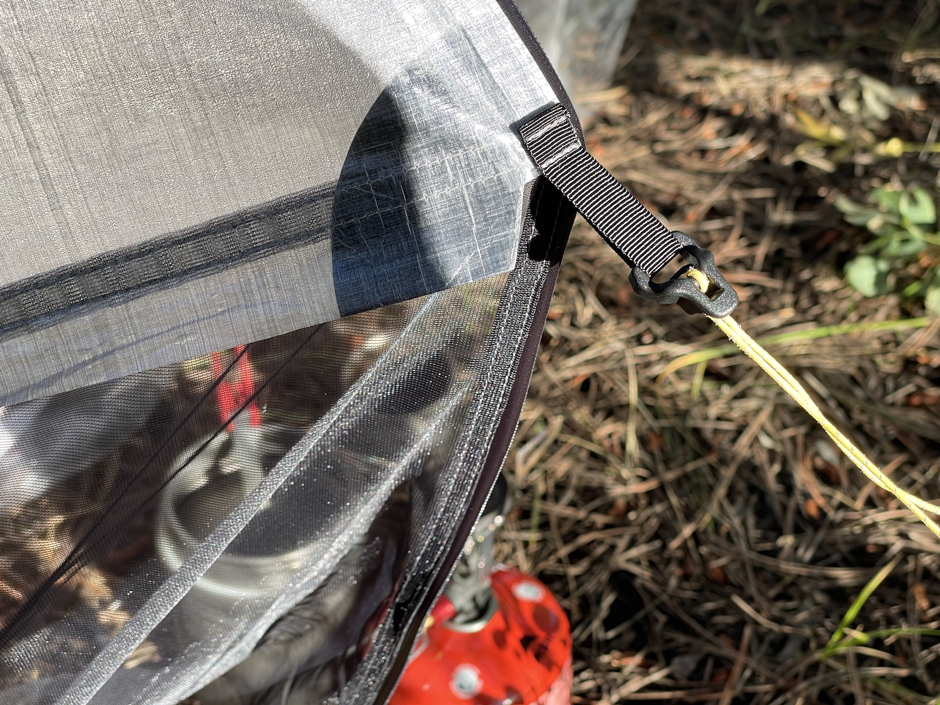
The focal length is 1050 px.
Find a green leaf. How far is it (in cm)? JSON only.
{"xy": [860, 603], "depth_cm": 50.5}
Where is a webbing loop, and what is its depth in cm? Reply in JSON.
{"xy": [623, 218], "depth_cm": 31.8}
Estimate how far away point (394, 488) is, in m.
0.348
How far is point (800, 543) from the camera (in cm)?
54.2
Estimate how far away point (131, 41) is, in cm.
31.4
